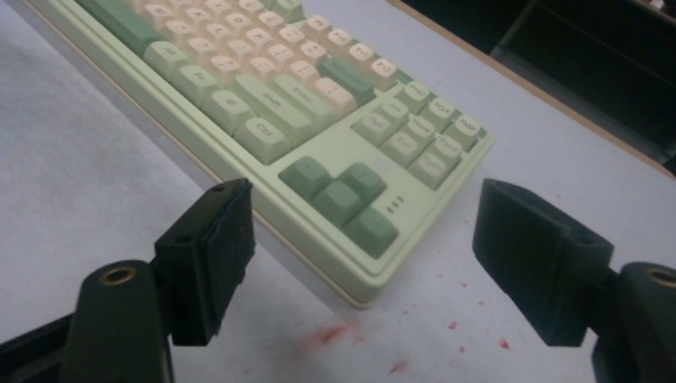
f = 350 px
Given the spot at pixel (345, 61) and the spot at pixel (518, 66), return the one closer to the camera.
spot at pixel (345, 61)
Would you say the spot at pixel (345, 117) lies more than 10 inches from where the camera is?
no
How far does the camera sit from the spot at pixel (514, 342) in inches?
6.6
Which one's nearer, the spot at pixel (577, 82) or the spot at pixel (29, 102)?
spot at pixel (29, 102)
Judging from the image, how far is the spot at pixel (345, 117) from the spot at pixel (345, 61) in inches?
2.1
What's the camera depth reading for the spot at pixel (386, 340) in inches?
5.8
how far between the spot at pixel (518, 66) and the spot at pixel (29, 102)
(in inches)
65.0
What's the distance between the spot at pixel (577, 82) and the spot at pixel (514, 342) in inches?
61.0
